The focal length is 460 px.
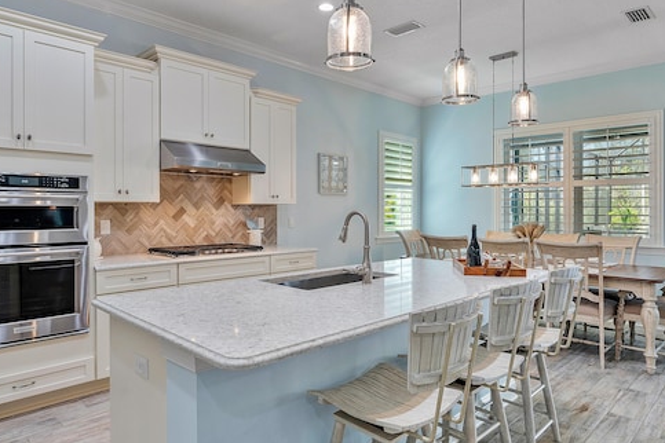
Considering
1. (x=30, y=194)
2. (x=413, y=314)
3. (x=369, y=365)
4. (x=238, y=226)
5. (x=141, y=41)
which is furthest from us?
(x=238, y=226)

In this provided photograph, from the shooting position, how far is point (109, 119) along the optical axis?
10.9 ft

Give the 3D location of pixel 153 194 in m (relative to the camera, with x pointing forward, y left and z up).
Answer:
(3.59, 1.44, 0.22)

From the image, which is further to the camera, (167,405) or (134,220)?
(134,220)

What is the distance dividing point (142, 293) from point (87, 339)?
1.40 meters

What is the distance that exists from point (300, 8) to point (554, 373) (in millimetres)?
3622

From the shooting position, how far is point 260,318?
1.62 m

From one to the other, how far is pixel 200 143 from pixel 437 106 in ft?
13.4

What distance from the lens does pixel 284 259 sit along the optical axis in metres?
4.25

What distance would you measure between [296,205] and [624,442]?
345cm

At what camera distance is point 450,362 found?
5.47 feet

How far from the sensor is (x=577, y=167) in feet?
18.4

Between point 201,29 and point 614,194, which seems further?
point 614,194

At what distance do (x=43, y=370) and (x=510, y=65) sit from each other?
5.35m

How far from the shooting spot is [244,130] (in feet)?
13.8

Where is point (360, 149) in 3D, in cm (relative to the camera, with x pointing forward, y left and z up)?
(593, -35, 94)

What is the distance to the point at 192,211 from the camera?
4199mm

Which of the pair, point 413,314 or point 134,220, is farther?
point 134,220

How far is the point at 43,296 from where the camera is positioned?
2.89 m

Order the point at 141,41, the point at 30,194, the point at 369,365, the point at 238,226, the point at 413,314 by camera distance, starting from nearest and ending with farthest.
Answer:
the point at 413,314
the point at 369,365
the point at 30,194
the point at 141,41
the point at 238,226

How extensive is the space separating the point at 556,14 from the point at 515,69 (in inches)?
60.8

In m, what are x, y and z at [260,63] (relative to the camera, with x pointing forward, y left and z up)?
(4.75, 0.76, 1.66)

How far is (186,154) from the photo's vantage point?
3.64m
